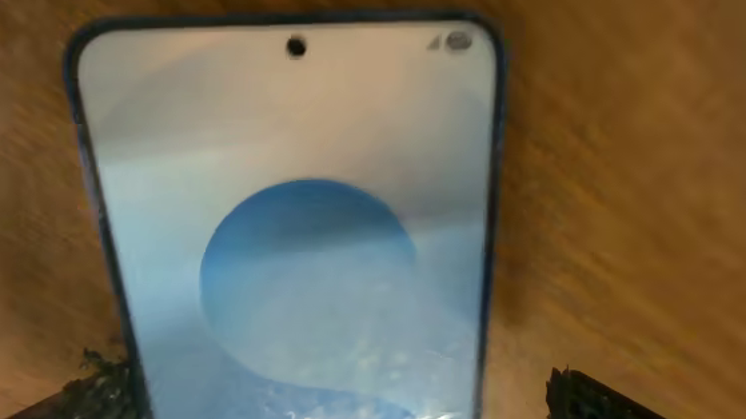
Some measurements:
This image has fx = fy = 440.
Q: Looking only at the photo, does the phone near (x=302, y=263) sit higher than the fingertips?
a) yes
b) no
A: a
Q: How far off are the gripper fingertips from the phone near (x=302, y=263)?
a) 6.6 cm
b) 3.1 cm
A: b
